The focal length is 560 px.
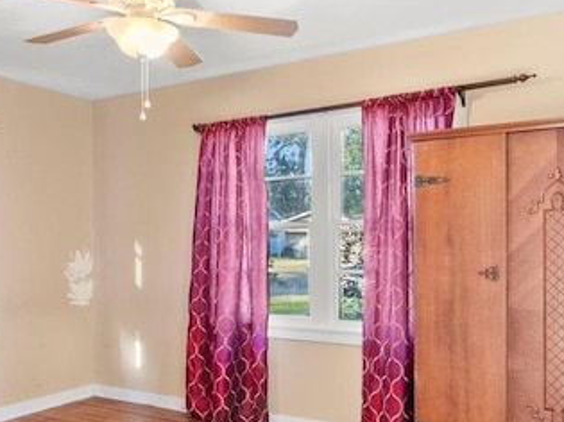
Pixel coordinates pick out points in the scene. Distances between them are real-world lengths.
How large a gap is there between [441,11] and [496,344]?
1.84 meters

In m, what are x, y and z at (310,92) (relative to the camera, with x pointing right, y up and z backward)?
(0.20, 0.82, -3.93)

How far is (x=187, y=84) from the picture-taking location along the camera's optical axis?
14.8 ft

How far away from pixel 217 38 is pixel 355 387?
2423 mm

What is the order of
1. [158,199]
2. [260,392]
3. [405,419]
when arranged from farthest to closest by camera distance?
[158,199], [260,392], [405,419]

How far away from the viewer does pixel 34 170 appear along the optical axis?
178 inches

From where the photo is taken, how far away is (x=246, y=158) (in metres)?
4.01

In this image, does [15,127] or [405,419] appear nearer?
[405,419]

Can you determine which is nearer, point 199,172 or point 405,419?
point 405,419

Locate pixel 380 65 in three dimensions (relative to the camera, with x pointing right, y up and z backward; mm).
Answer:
(637, 935, -3667)

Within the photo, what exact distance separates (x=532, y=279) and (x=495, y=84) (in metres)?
1.21

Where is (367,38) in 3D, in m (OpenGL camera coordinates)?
(0.54, 1.08, -3.59)

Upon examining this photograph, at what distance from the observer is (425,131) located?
10.1ft

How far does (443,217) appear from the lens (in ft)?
9.53

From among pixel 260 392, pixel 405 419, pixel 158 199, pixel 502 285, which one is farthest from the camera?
pixel 158 199

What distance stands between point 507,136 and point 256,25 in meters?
1.33

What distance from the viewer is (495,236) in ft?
9.03

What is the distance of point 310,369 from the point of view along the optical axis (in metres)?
3.80

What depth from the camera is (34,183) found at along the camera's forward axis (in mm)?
4525

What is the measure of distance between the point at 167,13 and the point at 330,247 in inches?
78.7

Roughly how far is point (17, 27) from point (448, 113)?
8.52 ft

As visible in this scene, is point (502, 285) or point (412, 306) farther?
point (412, 306)

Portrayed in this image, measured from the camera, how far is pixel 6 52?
3.84m
